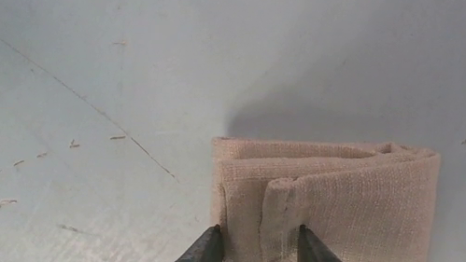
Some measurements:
Left or right: where is the cloth at (354, 189) relative to the jaws? Format: JSON

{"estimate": "right"}

How much farther forward along the gripper's pointing direction is the cloth at (354, 189) than the fingertips? Give it in mm. Format: JSON

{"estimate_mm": 8}

